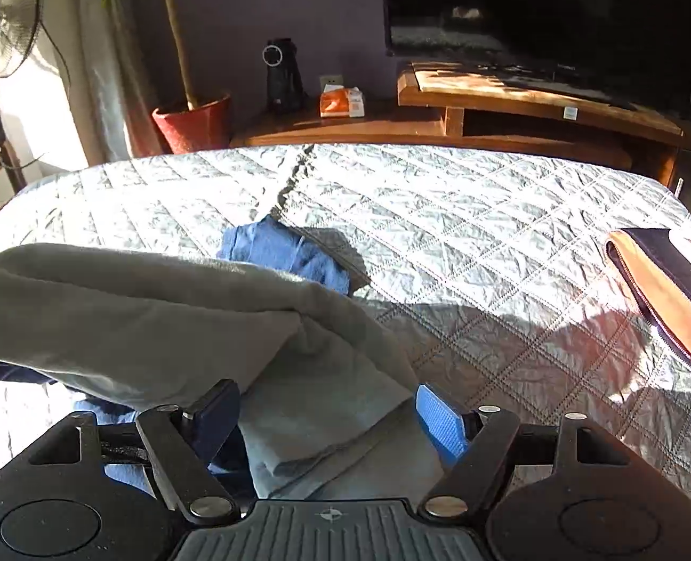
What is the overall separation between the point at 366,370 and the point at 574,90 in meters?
1.114

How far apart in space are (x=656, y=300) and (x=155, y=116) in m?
1.208

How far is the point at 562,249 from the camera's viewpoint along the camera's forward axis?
1.223ft

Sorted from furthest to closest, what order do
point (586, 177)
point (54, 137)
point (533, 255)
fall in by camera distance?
point (54, 137) > point (586, 177) > point (533, 255)

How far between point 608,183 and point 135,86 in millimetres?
1271

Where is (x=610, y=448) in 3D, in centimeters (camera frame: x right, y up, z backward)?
(5.8, -3.6, -6.7)

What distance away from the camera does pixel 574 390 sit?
248mm

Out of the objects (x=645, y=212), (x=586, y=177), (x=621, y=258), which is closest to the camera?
(x=621, y=258)

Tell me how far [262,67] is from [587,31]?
0.985m

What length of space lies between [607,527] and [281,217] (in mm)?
420

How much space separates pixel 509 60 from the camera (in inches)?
36.39

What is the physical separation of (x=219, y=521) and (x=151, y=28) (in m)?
1.410

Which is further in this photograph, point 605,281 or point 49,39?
point 49,39

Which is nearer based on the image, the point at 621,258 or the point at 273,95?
the point at 621,258

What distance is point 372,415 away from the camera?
7.79 inches

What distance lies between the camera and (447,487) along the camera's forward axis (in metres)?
0.061

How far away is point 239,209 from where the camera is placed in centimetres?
45.8

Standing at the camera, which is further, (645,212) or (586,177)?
(586,177)

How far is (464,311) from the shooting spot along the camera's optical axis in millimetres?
314

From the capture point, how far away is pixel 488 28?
871 mm

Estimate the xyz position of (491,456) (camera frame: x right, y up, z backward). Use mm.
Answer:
(29, -35, -70)

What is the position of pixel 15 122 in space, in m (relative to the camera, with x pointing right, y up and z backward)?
(-1.174, 0.592, -0.977)

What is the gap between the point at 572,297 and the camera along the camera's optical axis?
0.317 metres
